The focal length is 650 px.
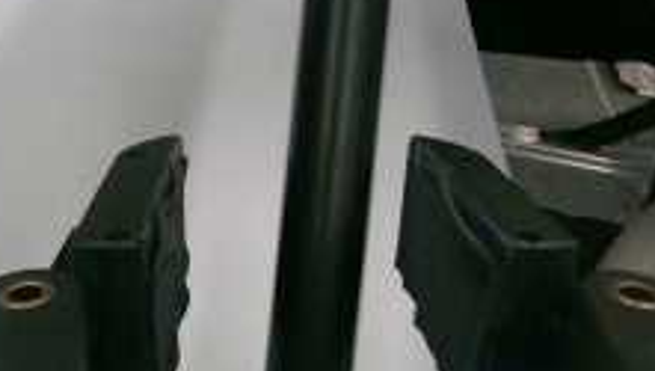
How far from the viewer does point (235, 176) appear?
0.235 m

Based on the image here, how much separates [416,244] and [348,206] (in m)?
0.027

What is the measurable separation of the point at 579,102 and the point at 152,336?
1791mm

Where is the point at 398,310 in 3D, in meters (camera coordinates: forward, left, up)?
(0.205, -0.022, -0.039)

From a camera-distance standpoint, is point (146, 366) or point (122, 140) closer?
point (146, 366)

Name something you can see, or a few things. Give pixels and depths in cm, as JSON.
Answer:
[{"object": "black handle", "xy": [330, 188], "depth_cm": 8.8}]

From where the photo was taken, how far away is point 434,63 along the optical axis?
32.2 centimetres

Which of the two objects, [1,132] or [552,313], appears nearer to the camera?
[552,313]

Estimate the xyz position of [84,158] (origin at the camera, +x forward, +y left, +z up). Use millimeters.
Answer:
(226, 88, 10)

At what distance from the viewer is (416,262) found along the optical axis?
0.364ft

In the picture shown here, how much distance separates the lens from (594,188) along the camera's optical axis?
1.439m

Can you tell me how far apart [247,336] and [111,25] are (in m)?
0.179

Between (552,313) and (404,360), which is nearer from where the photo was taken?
(552,313)

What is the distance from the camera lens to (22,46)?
0.269 m

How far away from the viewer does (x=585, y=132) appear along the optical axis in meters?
1.550

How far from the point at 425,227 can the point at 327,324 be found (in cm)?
2.6

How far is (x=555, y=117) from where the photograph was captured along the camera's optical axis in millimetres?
1658

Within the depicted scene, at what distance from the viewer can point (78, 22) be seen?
11.43 inches
